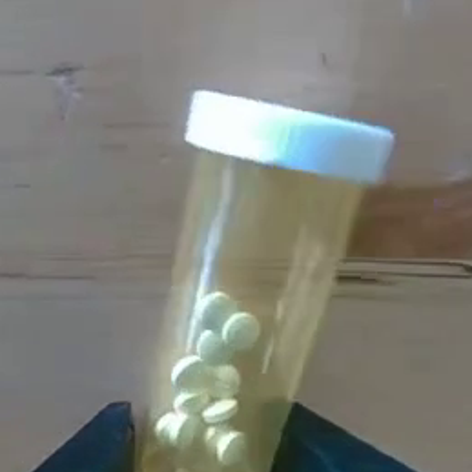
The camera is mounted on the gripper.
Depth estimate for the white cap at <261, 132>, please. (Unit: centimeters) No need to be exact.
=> about 8 cm
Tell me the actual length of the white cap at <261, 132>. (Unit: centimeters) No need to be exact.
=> about 3 cm
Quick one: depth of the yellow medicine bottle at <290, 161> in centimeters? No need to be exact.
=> about 8 cm
